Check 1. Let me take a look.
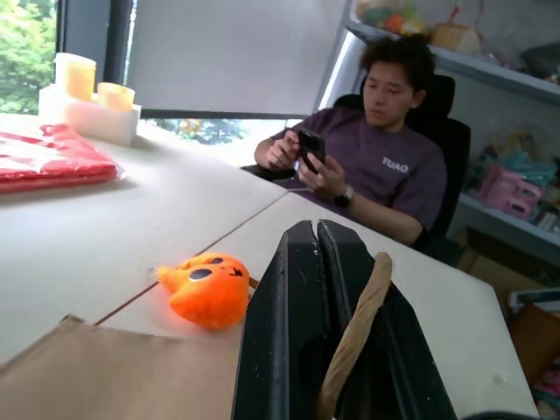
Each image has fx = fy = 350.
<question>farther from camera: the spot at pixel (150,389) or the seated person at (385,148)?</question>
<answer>the seated person at (385,148)</answer>
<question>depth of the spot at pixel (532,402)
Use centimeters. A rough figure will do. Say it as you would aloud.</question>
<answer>thirty-five centimetres</answer>
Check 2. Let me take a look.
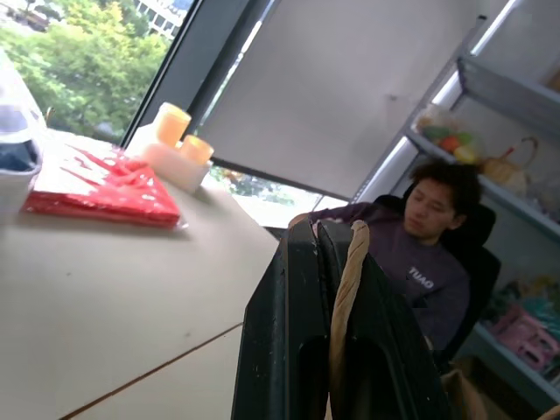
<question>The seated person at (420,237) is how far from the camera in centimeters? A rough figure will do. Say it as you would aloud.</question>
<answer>one hundred thirteen centimetres</answer>
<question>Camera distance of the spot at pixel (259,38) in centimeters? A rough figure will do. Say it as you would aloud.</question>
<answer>one hundred one centimetres</answer>
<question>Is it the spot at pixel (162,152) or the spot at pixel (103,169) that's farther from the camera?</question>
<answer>the spot at pixel (162,152)</answer>
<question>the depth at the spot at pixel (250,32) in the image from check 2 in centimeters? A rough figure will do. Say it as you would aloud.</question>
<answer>ninety-eight centimetres</answer>
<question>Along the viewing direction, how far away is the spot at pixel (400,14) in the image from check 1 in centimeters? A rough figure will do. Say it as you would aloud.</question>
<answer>one hundred thirty-nine centimetres</answer>
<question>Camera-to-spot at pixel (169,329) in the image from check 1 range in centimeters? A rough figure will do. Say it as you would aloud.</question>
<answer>twenty-nine centimetres</answer>
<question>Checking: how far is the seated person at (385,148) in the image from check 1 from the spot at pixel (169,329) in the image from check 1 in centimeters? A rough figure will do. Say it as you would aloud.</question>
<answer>ninety-three centimetres</answer>
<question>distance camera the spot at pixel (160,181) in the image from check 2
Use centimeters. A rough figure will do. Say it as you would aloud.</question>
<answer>sixty-four centimetres</answer>
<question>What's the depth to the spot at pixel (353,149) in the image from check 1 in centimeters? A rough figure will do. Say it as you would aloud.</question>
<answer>one hundred ten centimetres</answer>
